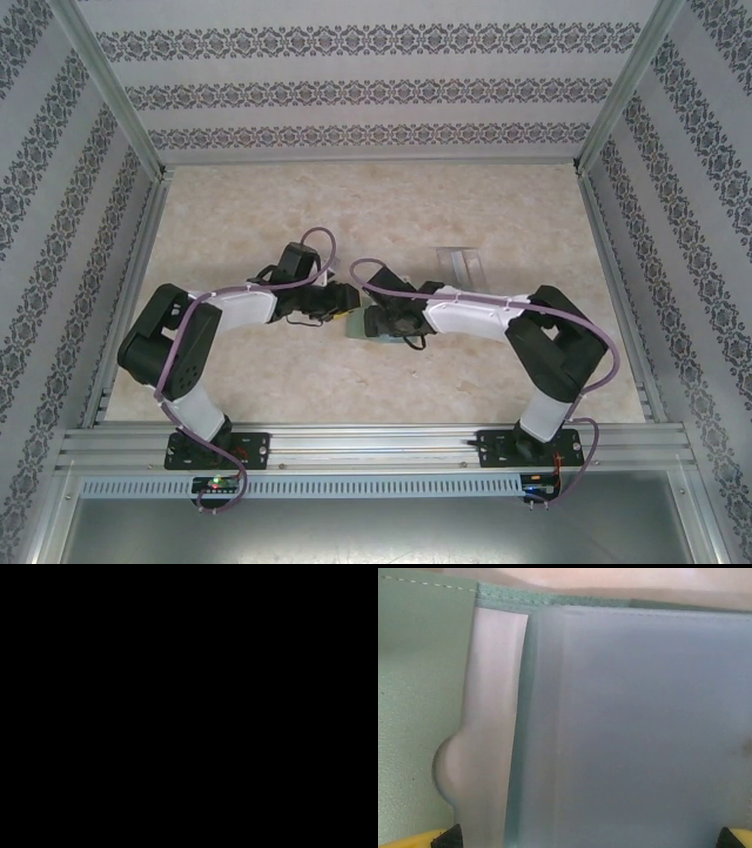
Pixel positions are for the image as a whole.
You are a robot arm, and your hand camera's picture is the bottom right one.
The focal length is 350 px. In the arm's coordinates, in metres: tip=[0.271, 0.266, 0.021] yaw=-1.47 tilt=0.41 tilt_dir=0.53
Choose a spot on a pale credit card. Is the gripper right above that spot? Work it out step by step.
Pale credit card: at (497, 720)
Going straight down, the gripper lands at: (590, 842)
Offset right in the picture ≈ -0.030 m
Offset up in the picture ≈ 0.032 m
Picture right, in the arm's axes = (cos(yaw), sin(yaw)) = (cos(-1.47), sin(-1.47)) = (0.101, -0.995)
Picture up, in the arm's axes = (-sin(yaw), cos(yaw)) = (0.995, 0.101)
Move = offset right × picture right + offset up × picture up = -0.030 × (0.101, -0.995) + 0.032 × (0.995, 0.101) = (0.029, 0.033) m
New position = tip + move = (0.271, 0.266) + (0.029, 0.033) = (0.300, 0.299) m
Length of the move = √(0.029² + 0.033²) = 0.044 m
Lined up (within 0.02 m)? 0.044 ≥ 0.02, so no
